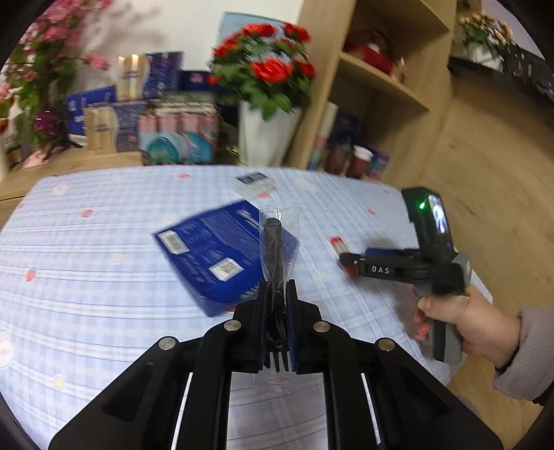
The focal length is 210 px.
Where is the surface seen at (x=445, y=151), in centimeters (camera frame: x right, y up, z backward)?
(64.7, 30.0, -57.4)

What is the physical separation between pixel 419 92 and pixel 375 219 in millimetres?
562

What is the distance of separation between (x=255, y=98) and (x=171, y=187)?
25.3 centimetres

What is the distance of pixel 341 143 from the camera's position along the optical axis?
0.842m

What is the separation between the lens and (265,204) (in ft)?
1.327

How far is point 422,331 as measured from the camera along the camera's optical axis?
18.8 cm

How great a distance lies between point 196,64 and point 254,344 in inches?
34.16

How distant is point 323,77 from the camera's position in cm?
41.8

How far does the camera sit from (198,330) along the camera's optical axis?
19.5 centimetres

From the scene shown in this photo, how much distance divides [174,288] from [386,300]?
0.295 metres

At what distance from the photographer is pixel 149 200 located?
336mm

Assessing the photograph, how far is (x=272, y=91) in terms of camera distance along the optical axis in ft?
1.318

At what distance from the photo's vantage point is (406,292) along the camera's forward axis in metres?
0.302

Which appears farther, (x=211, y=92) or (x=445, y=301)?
(x=211, y=92)

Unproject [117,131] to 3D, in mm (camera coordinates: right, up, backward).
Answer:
(-496, 310, -477)

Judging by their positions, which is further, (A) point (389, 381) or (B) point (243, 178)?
(B) point (243, 178)

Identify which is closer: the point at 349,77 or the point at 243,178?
the point at 243,178
